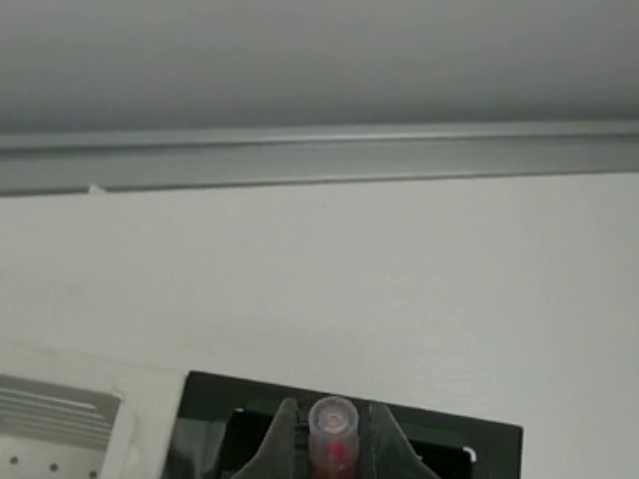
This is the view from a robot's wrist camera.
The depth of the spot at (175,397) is 20.7 cm.
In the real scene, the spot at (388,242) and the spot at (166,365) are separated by 13.7 cm, point to point.
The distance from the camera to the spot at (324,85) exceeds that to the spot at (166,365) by 8.7 cm.
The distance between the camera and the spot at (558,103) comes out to 45.9 cm.
